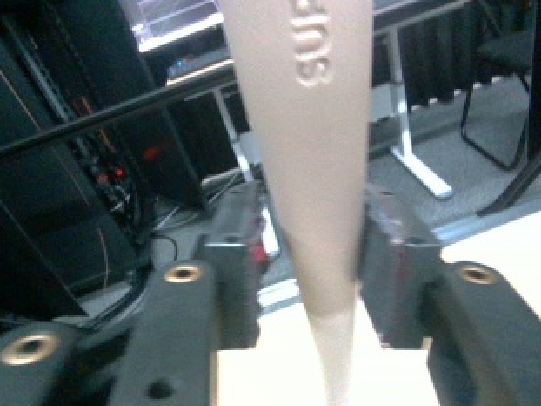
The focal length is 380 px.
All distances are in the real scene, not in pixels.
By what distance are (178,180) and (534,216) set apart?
1.465 meters

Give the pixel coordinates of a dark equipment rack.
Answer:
(35, 124)

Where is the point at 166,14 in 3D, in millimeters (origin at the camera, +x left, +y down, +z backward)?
(385, -692, -1385)

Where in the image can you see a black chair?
(503, 65)

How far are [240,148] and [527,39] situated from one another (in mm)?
1185

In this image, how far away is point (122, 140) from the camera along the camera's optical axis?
181.6cm

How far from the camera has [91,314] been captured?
1.486 m

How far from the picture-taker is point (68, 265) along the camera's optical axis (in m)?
1.480

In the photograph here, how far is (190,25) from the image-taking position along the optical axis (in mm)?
1378

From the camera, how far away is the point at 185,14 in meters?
1.391

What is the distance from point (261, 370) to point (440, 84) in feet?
6.879

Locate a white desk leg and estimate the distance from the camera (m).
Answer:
(399, 98), 1.580 m

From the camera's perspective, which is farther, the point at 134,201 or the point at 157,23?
the point at 134,201

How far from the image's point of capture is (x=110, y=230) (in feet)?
4.785

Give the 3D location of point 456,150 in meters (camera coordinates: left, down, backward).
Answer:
(-0.852, -0.239, -1.718)

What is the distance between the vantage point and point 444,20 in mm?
1909

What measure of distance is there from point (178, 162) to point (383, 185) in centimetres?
90.6

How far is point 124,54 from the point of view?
1.387 metres

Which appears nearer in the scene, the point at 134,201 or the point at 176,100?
the point at 176,100

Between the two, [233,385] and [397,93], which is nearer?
[233,385]
